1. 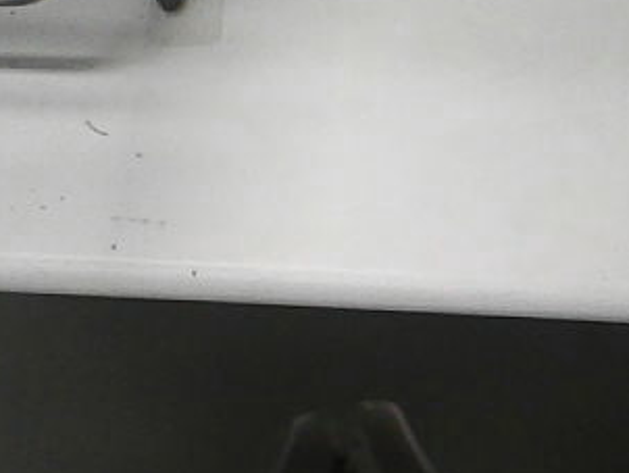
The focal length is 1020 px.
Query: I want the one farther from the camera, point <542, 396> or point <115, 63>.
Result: point <542, 396>
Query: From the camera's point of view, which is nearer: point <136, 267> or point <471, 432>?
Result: point <136, 267>
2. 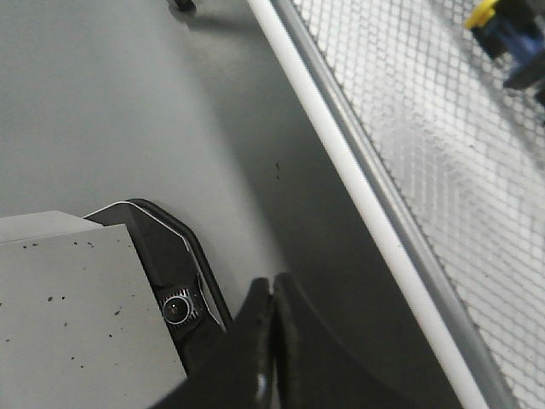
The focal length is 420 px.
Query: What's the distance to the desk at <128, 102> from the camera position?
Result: approximately 41.7 inches
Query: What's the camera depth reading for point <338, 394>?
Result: approximately 2.4 inches
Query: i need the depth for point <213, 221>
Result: approximately 38.4 inches
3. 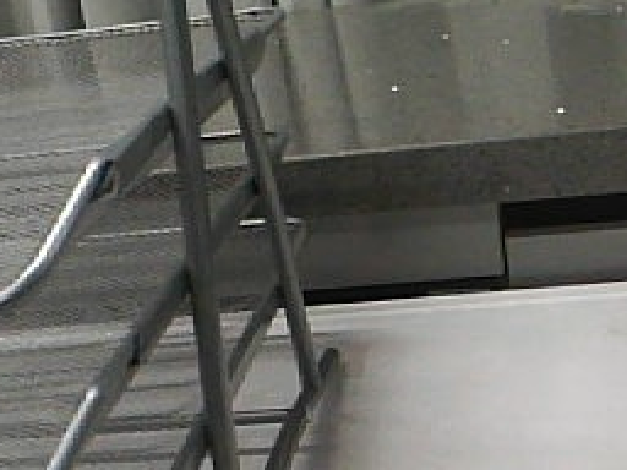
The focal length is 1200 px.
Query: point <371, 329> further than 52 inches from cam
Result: no
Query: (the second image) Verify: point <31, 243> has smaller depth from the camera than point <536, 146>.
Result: no
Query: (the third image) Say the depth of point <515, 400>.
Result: approximately 22.8 inches
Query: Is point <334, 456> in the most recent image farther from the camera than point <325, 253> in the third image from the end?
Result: yes
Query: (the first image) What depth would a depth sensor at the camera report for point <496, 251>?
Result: approximately 14.4 inches
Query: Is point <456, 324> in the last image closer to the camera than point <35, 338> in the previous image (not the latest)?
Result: no
